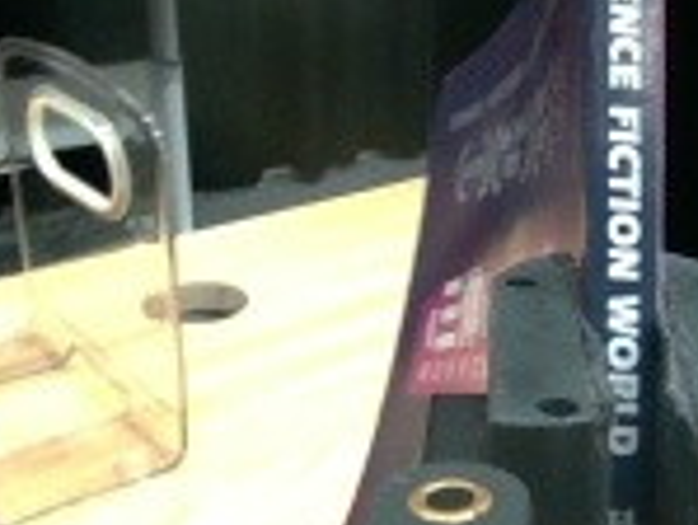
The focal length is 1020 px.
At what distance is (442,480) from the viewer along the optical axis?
2.83 inches

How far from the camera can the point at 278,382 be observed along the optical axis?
1.591 feet

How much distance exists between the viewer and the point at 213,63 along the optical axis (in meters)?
2.420

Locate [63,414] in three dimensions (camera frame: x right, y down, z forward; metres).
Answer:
(-0.120, 0.066, 0.458)

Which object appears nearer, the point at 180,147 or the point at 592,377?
the point at 592,377

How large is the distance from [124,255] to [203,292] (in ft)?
0.506

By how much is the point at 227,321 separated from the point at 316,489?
15.0 cm

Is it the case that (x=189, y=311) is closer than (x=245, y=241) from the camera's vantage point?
Yes

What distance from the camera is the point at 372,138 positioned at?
2.753 meters

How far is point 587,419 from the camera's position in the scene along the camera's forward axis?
3.05 inches

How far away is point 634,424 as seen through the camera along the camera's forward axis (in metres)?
0.089

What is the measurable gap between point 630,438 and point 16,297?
50.6 cm

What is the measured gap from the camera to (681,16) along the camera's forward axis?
152.0 centimetres

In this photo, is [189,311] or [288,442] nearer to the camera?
[288,442]

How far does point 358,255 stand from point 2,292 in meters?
0.193

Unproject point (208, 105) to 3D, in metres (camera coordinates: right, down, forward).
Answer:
(-0.313, -0.364, 2.450)

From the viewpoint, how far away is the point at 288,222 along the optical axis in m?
0.663

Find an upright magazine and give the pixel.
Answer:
[625,72]
